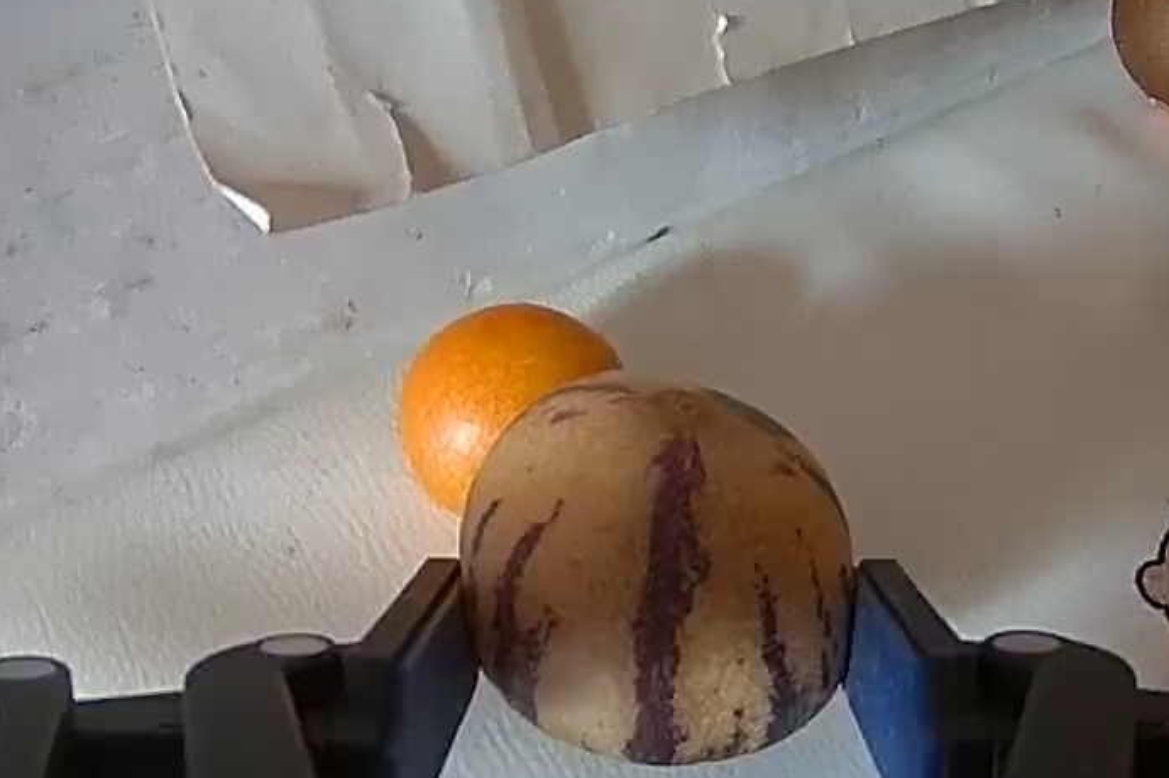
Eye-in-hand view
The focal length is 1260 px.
Prompt: How wide is the brown striped melon, so I know how far to open the claw? Tell me briefly.
Response: Looks like 4.4 cm.

Prompt: How far away does the brown striped melon sit from the point where this was shot? Tell me briefly.
Response: Depth: 13.1 cm.

